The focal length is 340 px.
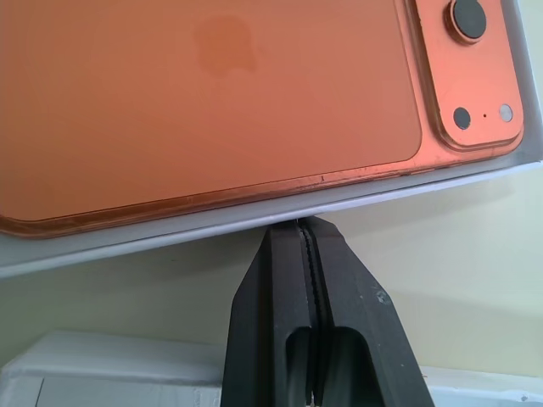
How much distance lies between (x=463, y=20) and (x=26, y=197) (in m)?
0.128

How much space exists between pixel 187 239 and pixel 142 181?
1.6 centimetres

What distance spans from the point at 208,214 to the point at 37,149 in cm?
3.7

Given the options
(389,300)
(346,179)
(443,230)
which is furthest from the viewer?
(443,230)

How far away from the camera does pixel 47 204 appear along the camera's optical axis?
69 mm

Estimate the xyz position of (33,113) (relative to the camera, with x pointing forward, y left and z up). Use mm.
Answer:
(67, 47, 18)

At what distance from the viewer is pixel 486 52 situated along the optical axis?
0.107 metres

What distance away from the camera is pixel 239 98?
0.080 metres

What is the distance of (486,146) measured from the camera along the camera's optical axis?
0.344 feet

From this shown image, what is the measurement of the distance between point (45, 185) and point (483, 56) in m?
0.129

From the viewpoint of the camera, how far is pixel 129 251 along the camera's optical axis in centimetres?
7.4

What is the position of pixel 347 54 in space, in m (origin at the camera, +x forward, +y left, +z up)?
(0.092, -0.022, 0.041)

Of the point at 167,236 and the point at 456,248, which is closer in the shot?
the point at 167,236

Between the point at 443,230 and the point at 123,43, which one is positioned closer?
the point at 123,43

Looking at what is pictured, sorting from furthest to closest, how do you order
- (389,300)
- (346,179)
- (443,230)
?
(443,230) → (346,179) → (389,300)

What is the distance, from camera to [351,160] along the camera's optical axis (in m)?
0.090

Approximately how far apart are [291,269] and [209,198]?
2.4cm

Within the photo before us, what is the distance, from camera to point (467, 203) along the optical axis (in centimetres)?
13.1

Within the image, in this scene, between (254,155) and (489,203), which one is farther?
(489,203)

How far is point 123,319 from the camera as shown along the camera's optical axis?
8.7cm

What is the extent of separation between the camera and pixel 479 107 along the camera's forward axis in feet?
0.342

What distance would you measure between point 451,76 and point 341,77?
3.8 centimetres

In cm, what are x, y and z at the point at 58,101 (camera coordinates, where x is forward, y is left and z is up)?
(6.8, 4.3, 2.1)
